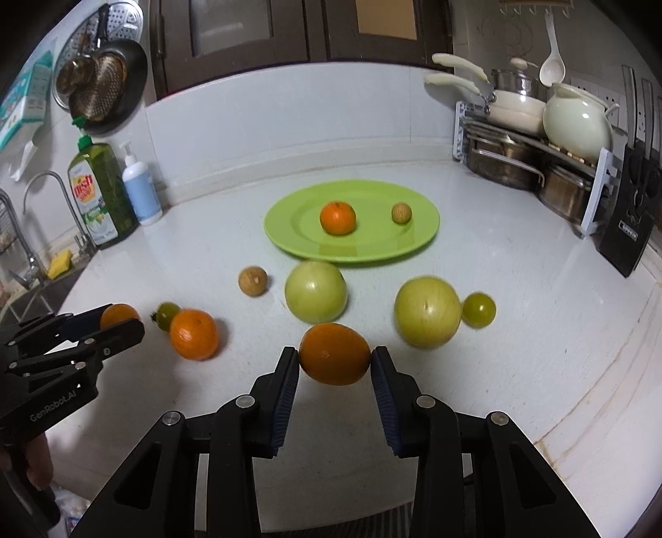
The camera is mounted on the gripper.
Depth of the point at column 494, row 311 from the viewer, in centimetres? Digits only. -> 17.3
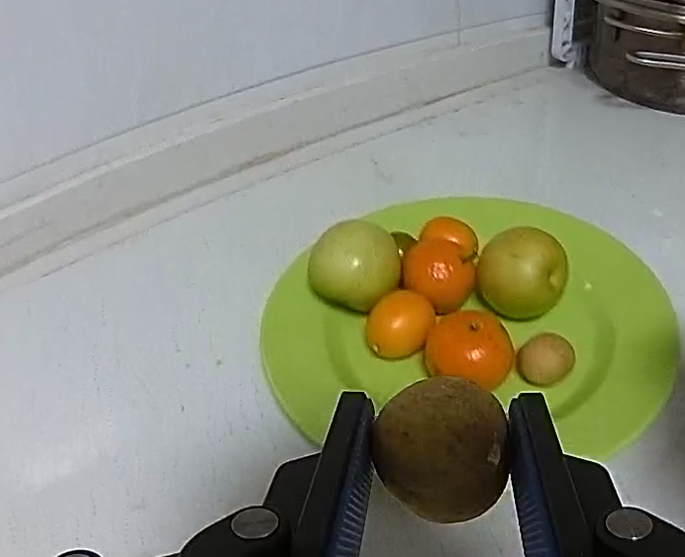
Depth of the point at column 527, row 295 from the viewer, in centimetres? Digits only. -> 30.2
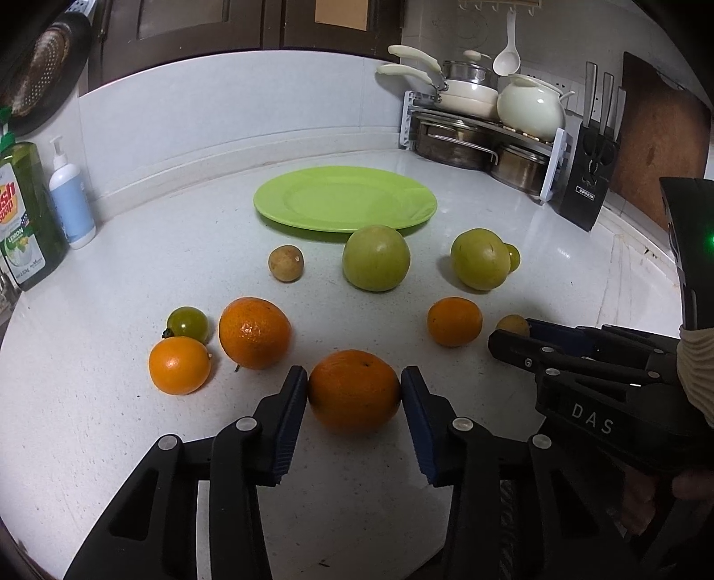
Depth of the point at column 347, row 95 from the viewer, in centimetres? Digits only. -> 48.8
